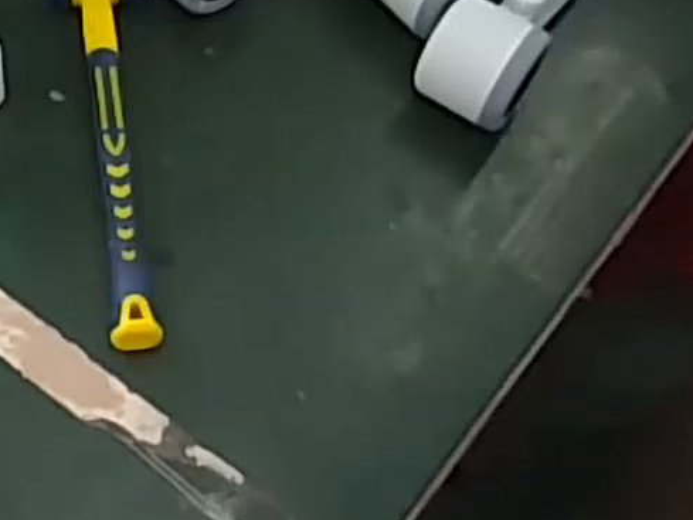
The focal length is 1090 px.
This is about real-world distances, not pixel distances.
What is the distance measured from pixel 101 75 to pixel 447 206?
0.663 ft

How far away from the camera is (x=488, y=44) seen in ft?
1.931

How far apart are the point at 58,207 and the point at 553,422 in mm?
1002

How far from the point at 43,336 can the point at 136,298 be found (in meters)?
0.052

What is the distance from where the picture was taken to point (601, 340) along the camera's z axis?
140.2 cm

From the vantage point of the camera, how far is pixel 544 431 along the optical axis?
1449mm

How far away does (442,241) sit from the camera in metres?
0.608

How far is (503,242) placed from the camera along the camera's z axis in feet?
1.946

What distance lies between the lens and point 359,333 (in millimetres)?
631

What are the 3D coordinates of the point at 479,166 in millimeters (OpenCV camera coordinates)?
(71, -51, 624)

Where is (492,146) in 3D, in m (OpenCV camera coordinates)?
(0.078, -0.062, 0.627)

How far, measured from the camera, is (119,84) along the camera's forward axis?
58.3 centimetres

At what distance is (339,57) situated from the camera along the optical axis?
2.142ft

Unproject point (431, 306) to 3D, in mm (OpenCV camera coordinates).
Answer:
(45, 26, 611)

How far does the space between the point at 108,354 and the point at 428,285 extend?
18.7 centimetres

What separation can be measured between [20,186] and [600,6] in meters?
0.354

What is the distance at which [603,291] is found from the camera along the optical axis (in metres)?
1.402
